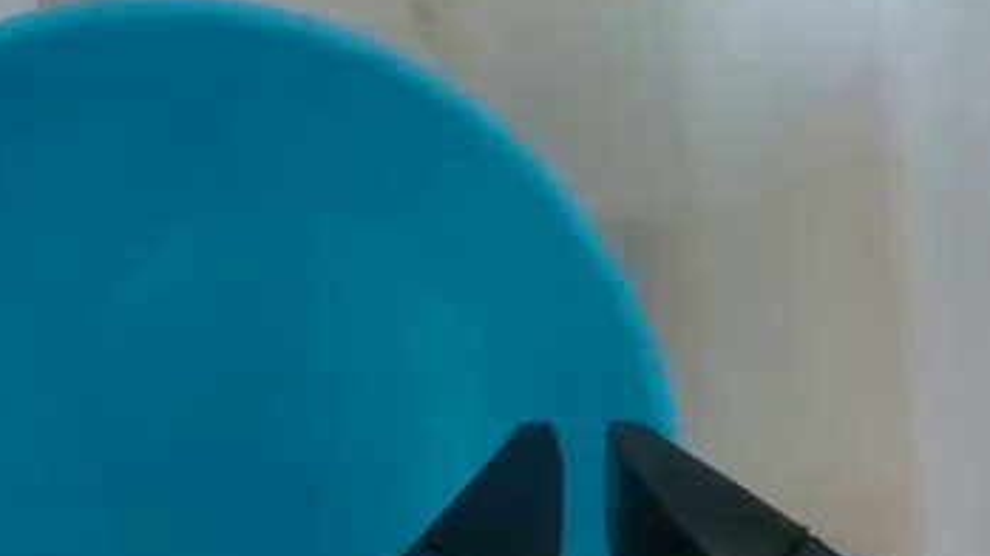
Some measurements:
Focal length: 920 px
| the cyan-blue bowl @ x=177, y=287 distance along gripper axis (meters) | 0.069 |
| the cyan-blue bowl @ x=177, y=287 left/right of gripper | left |
